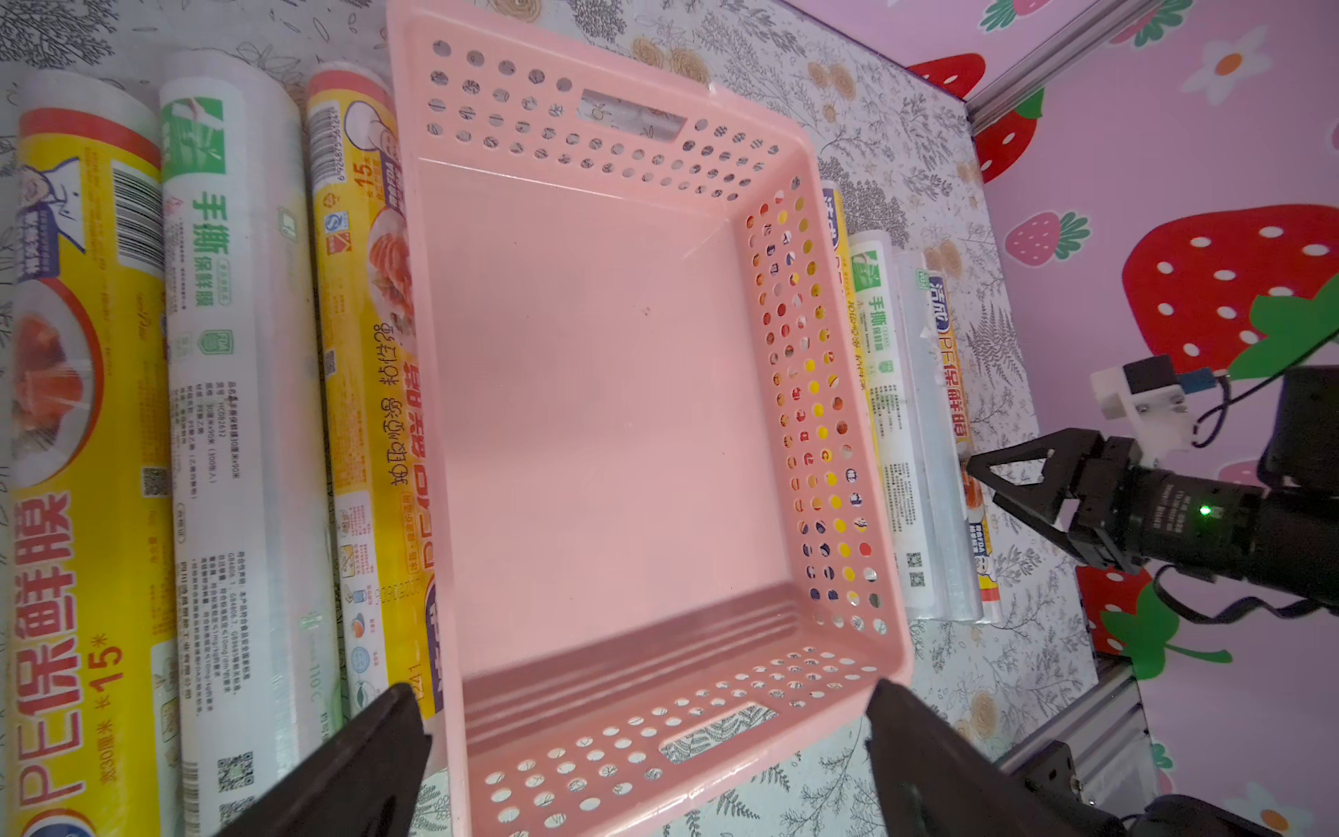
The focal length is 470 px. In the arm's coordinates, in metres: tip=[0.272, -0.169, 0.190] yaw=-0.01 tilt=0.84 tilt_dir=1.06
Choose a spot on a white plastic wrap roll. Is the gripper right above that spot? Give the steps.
White plastic wrap roll: pixel (262, 713)
Where the gripper would land: (496, 611)
Error right in the picture ≈ -0.087 m
Error up in the picture ≈ -0.024 m
Picture right, in the arm's axes = (cos(yaw), sin(yaw)) = (cos(-0.01), sin(-0.01)) = (1.000, -0.010)
Picture up, in the arm's axes = (-sin(yaw), cos(yaw)) = (0.010, 1.000)
Move = error right × picture right + error up × picture up = -0.087 × (1.000, -0.010) + (-0.024) × (0.010, 1.000) = (-0.087, -0.023) m
Target = tip + move = (0.272, -0.169) + (-0.087, -0.023) = (0.185, -0.192) m
Distance to move = √((-0.087)² + (-0.023)²) = 0.090 m
Lined up (within 0.02 m)? 0.090 ≥ 0.02, so no
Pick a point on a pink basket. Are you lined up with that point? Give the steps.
Pink basket: pixel (671, 597)
Where the gripper would land: (496, 611)
Error right in the picture ≈ 0.107 m
Error up in the picture ≈ 0.003 m
Picture right, in the arm's axes = (cos(yaw), sin(yaw)) = (cos(-0.01), sin(-0.01)) = (1.000, -0.010)
Picture up, in the arm's axes = (-sin(yaw), cos(yaw)) = (0.010, 1.000)
Move = error right × picture right + error up × picture up = 0.107 × (1.000, -0.010) + 0.003 × (0.010, 1.000) = (0.107, 0.002) m
Target = tip + move = (0.272, -0.169) + (0.107, 0.002) = (0.379, -0.167) m
Distance to move = √(0.107² + 0.002²) = 0.107 m
Lined up (within 0.02 m)? 0.107 ≥ 0.02, so no
